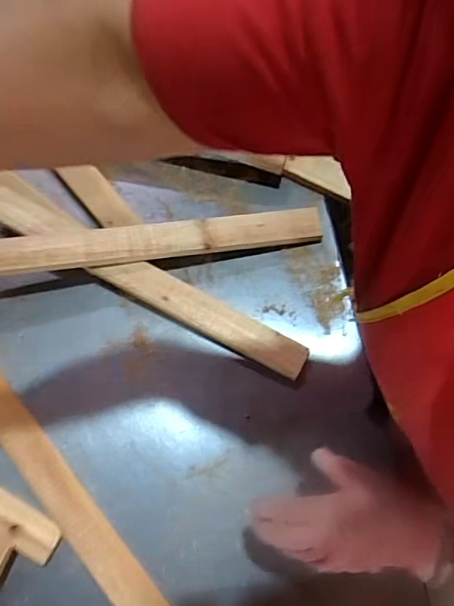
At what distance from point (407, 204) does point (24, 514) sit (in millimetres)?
557

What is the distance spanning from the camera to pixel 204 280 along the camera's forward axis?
697 mm

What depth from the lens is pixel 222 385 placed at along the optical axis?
0.622m

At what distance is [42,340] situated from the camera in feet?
2.134

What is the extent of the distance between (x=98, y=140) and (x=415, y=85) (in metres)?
0.185

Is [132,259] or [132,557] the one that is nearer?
[132,557]

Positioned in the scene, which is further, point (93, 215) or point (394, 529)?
point (93, 215)

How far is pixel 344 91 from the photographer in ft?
0.722

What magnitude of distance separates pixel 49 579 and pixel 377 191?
1.911 feet

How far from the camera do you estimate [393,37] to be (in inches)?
7.94

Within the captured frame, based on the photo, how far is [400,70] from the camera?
21.0 cm

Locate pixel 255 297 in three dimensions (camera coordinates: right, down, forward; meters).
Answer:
(0.043, -0.003, 0.682)

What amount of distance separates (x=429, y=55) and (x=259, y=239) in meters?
0.489

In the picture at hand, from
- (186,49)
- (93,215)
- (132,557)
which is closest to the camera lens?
(186,49)

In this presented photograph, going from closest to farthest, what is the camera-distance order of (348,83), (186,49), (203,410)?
(348,83) → (186,49) → (203,410)

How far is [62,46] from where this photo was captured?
0.269 m

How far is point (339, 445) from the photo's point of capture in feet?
1.879

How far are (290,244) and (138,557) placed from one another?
485 millimetres

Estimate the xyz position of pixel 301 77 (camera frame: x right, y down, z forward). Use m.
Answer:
(0.033, -0.097, 0.219)

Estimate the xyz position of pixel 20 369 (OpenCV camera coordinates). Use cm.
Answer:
(-28.5, 9.6, 61.9)

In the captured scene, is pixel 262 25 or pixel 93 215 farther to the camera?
pixel 93 215

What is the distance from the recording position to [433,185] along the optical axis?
0.229 metres

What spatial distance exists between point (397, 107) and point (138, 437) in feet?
1.621
